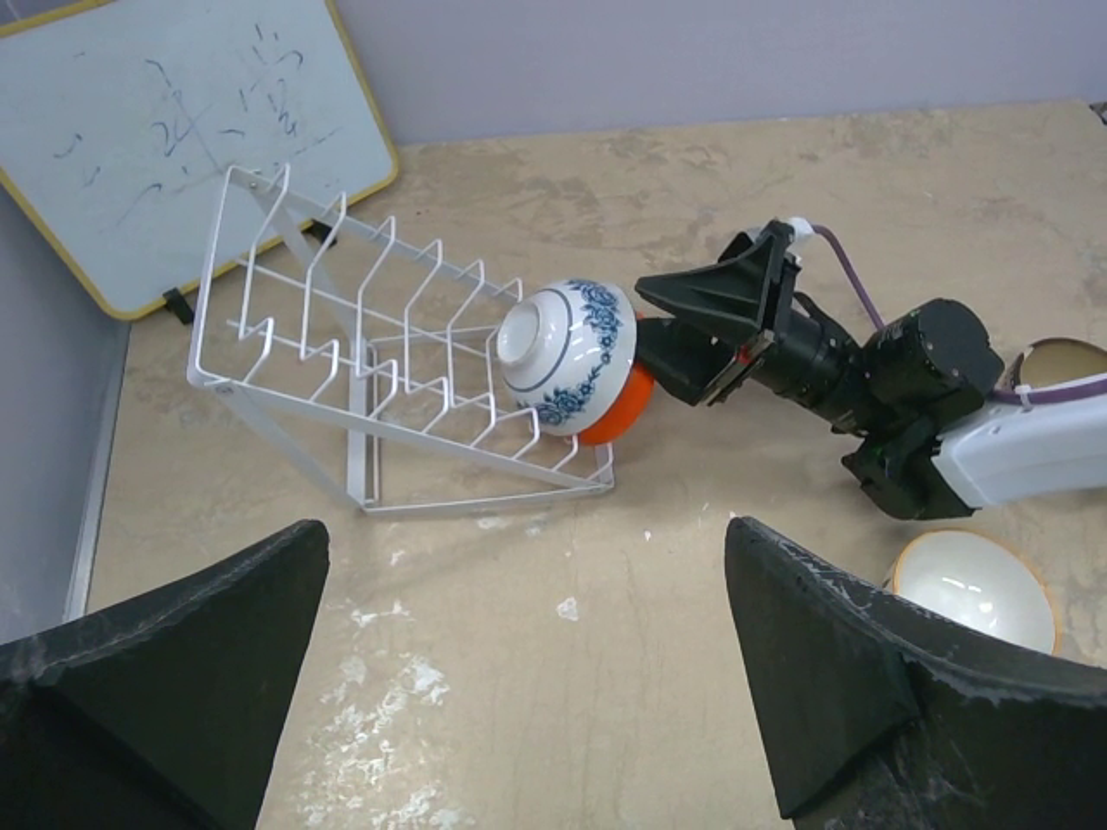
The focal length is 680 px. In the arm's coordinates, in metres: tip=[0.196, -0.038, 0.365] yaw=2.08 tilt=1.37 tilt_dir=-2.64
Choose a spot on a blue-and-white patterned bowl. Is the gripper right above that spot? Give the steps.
Blue-and-white patterned bowl: at (566, 338)
Where the gripper would land: (521, 728)
Gap right in the picture ≈ 0.024 m
Gap up in the picture ≈ 0.221 m
Picture right, in the arm's axes = (cos(yaw), sin(yaw)) = (cos(2.08), sin(2.08)) = (-0.487, 0.873)
Picture up, in the arm's axes = (-sin(yaw), cos(yaw)) = (-0.873, -0.487)
Move = gap right × picture right + gap up × picture up = 0.024 × (-0.487, 0.873) + 0.221 × (-0.873, -0.487) = (-0.205, -0.087) m
Target = tip + move = (0.196, -0.038) + (-0.205, -0.087) = (-0.009, -0.125) m
Distance to move = √((-0.205)² + (-0.087)²) = 0.223 m
Lined up (within 0.02 m)? 0.223 ≥ 0.02, so no
